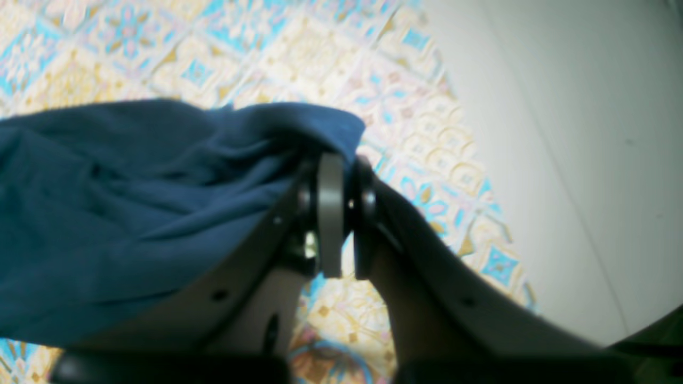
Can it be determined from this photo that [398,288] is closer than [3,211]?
Yes

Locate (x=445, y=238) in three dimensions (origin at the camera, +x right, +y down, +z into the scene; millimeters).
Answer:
(98, 43, 276)

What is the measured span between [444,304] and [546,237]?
292 mm

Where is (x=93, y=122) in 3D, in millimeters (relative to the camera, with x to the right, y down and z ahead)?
(-203, -57, 236)

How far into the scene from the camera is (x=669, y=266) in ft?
0.942

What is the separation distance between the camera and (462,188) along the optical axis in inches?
11.46

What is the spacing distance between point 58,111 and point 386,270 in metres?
0.304

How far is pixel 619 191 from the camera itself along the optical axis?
1.002 feet

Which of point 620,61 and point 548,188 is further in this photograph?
point 620,61

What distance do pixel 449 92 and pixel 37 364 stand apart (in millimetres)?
432

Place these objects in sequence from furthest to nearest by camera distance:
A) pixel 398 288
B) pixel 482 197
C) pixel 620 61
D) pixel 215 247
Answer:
1. pixel 620 61
2. pixel 482 197
3. pixel 215 247
4. pixel 398 288

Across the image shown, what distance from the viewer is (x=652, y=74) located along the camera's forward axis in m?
0.355

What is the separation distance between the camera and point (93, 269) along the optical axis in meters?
0.211

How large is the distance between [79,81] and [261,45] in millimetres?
185

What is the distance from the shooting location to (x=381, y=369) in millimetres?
245

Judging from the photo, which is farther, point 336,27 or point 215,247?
point 336,27

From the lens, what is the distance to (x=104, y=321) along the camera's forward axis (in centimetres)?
21.0

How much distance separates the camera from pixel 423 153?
0.299 metres

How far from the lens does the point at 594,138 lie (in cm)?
32.1

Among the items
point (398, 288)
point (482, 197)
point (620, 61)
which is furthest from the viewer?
point (620, 61)

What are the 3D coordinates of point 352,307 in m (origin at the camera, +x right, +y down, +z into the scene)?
(0.009, 0.100, 0.256)

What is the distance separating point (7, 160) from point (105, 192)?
0.085 meters

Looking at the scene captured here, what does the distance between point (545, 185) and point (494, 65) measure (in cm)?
14.7
